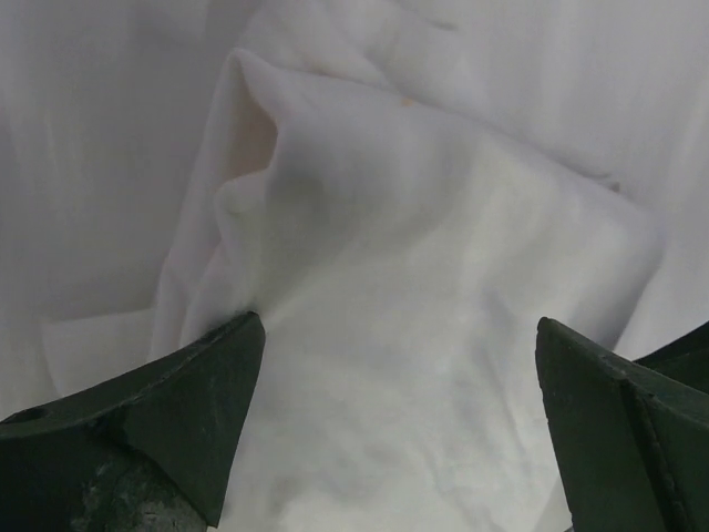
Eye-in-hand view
**Question:** Work out which of the spot at pixel 489,367 and the spot at pixel 13,129 is closer to the camera.
**Answer:** The spot at pixel 13,129.

**Question:** Work out which of the spot at pixel 547,73 and the spot at pixel 569,365 is closer to the camera.
**Answer:** The spot at pixel 569,365.

**Question:** Work out which of the spot at pixel 383,236 and the spot at pixel 135,174 is closer to the camera.
**Answer:** The spot at pixel 135,174.

**Question:** please estimate depth for the spot at pixel 27,269
I need it in millimeters.
**Answer:** 136 millimetres.

